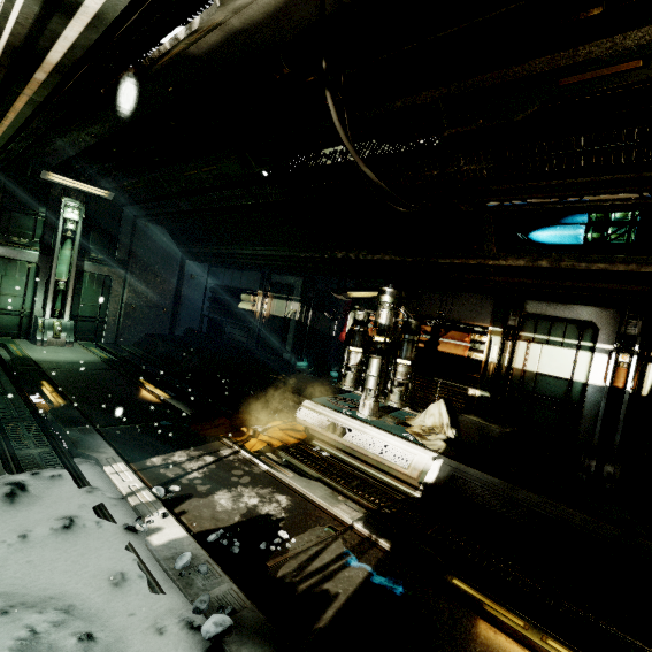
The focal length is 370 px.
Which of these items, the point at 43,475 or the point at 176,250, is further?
the point at 176,250

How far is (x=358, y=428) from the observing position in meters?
6.31

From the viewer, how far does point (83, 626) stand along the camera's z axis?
7.27ft

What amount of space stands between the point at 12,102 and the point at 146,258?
794 centimetres

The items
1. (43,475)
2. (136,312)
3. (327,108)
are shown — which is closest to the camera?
(43,475)

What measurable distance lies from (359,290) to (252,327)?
4.84m

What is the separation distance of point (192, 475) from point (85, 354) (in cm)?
718

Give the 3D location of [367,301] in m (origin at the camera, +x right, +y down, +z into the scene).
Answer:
(1.01, -0.56, 8.78)

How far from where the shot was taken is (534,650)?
272 cm

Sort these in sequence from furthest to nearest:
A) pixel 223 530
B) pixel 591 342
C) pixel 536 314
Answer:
pixel 536 314 → pixel 591 342 → pixel 223 530

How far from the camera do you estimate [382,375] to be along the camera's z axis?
263 inches

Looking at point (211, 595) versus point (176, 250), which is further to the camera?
point (176, 250)

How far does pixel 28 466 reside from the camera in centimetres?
405

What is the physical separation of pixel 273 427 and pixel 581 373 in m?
5.11

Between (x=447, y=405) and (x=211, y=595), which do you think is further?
(x=447, y=405)

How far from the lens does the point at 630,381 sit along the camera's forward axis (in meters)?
5.22

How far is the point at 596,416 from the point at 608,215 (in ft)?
9.74

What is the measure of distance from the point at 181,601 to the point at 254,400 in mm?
5282

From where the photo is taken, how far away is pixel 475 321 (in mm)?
7004

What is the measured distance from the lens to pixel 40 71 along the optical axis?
3.71m

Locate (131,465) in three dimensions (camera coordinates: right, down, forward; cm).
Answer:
(-233, 168, 448)

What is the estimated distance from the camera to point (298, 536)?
363 centimetres

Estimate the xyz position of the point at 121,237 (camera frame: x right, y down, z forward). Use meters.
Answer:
(-6.35, -2.74, 11.64)
